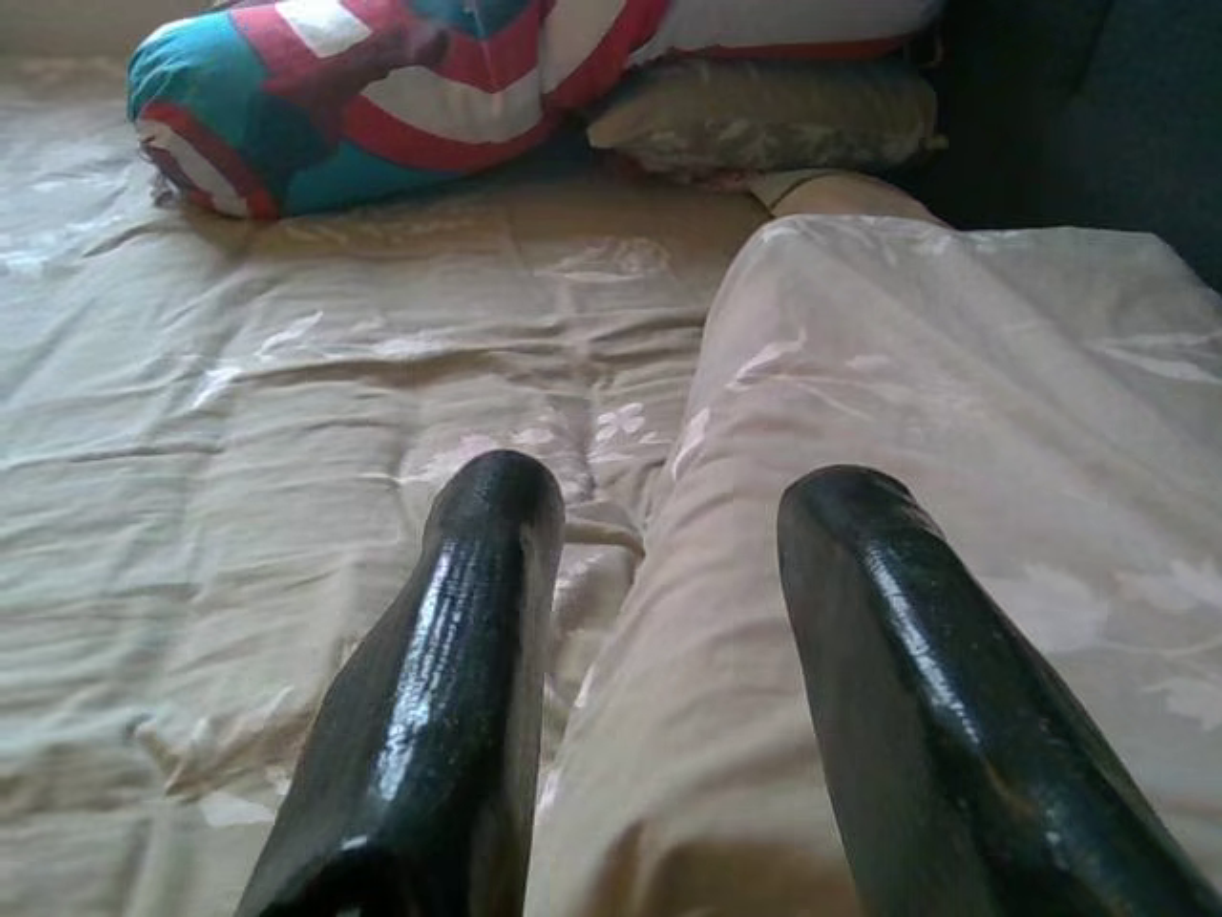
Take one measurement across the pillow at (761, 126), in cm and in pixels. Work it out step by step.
Physical size ≈ 10.9 cm
Edges: (761, 62), (761, 170)
Size in pixels = 170 - 62 = 108 px
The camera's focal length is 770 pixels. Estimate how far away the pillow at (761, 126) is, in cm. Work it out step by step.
Depth = focal length * physical size / size in pixels = 770 * 10.9 / 108 = 77.7 cm
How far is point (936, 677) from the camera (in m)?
0.06
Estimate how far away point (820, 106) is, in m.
0.82
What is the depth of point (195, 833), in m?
0.35
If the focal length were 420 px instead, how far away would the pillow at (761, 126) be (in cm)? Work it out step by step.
Depth = focal length * physical size / size in pixels = 420 * 10.9 / 108 = 42.4 cm
